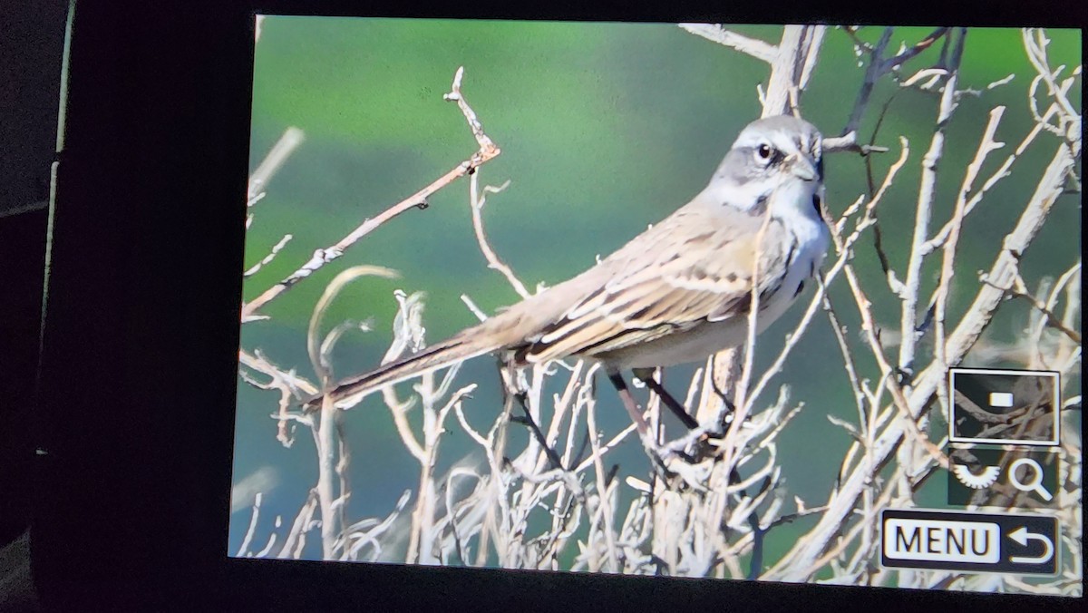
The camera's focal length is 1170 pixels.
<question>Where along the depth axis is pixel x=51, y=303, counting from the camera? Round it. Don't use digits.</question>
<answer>Nine centimetres</answer>
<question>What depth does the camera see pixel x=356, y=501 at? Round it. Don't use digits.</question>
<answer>Nine centimetres</answer>
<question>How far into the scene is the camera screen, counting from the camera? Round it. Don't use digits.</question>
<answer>Nine centimetres</answer>
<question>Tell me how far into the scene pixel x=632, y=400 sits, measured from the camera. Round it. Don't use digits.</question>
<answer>Nine centimetres</answer>
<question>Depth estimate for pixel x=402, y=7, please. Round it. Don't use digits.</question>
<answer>Nine centimetres</answer>
